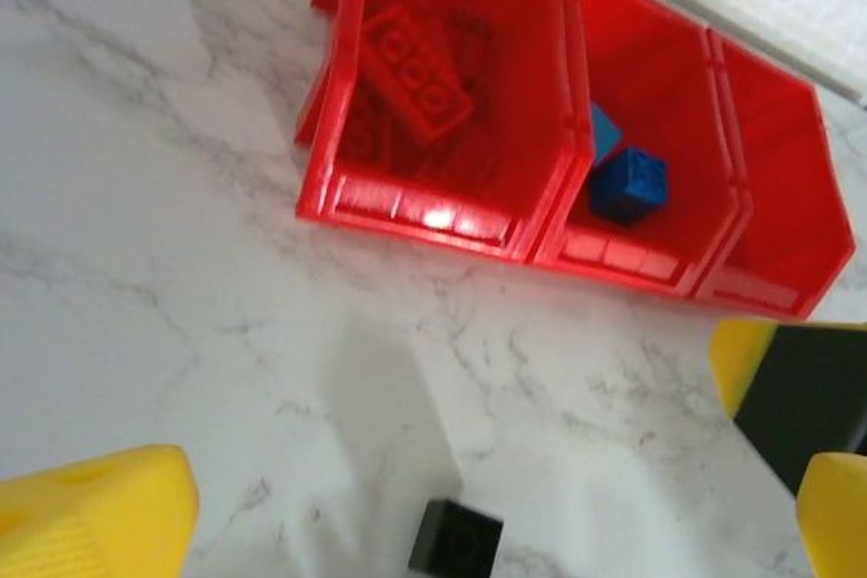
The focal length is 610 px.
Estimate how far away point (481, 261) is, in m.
0.34
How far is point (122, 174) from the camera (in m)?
0.26
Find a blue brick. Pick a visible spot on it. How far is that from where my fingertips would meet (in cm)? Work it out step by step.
Where the fingertips would meet: pixel (496, 481), depth ≈ 9.5 cm
Blue brick: pixel (627, 187), depth ≈ 36.8 cm
Forward = object depth − fingertip depth = 36.8 − 9.5 = 27.3 cm
Right of the fingertips ≈ 8.2 cm
Down from the fingertips ≈ -9.4 cm
Distance = √(forward² + right² + down²) = √(27.3² + 8.2² + (-9.4)²) = 30.0 cm
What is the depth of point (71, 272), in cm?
24.0
